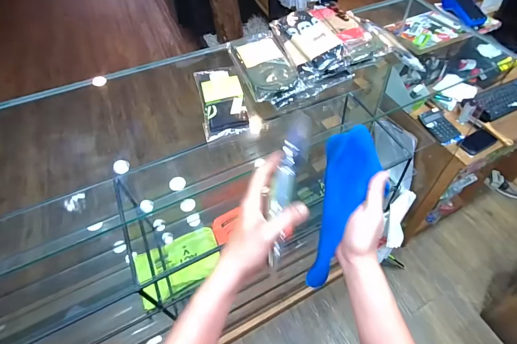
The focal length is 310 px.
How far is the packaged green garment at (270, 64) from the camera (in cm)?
70.3
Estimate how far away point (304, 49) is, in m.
0.690
